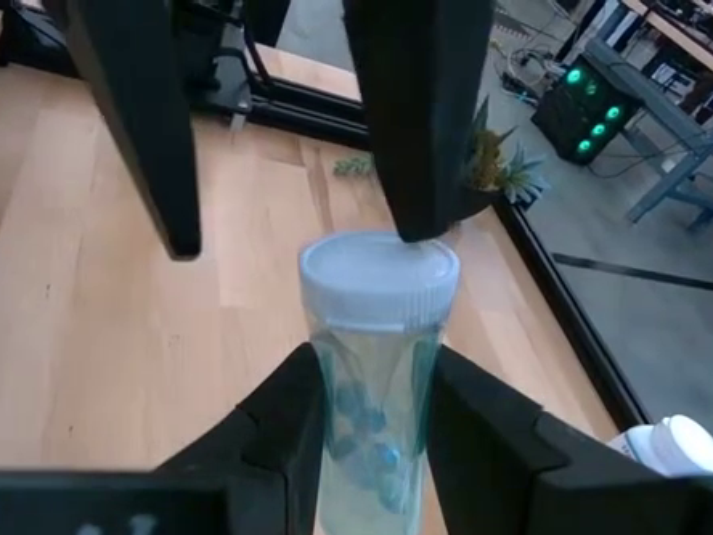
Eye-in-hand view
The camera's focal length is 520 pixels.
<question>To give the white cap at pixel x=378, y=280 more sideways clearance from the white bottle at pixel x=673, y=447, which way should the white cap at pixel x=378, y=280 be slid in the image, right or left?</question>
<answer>left</answer>
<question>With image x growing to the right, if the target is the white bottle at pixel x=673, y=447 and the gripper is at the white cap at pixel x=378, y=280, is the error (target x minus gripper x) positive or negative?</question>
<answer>positive</answer>
